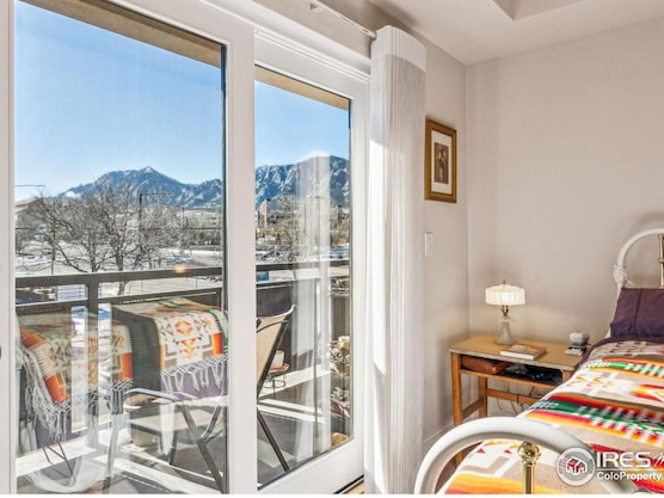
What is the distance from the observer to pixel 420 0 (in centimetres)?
231

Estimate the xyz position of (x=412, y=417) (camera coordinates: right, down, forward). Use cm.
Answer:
(39, 83, 234)

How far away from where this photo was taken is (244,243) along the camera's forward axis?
1769mm

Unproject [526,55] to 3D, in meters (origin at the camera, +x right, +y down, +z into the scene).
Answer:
(1.18, -1.18, 2.94)

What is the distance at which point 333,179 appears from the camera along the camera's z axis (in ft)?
7.59

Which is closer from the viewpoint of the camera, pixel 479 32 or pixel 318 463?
pixel 318 463

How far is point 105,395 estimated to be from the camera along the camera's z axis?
4.66 ft

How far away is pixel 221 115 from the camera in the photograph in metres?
1.73

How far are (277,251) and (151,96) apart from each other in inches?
31.2

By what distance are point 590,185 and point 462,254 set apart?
818 mm

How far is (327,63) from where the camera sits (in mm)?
2203

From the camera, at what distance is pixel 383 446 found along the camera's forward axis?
2.20m

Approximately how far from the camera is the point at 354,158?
7.89 feet

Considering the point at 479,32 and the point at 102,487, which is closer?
the point at 102,487

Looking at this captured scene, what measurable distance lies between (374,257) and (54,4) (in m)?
1.53

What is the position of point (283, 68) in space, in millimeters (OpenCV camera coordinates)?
(-207, -766, 2028)

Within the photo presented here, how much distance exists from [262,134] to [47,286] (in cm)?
103

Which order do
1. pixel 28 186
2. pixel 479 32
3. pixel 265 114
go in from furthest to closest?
pixel 479 32
pixel 265 114
pixel 28 186

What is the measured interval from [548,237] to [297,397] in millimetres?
1786

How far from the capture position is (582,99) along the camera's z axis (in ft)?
9.04

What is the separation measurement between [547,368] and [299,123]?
1842 millimetres

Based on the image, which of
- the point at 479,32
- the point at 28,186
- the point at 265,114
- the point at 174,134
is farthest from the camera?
the point at 479,32

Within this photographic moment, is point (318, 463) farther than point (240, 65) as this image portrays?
Yes
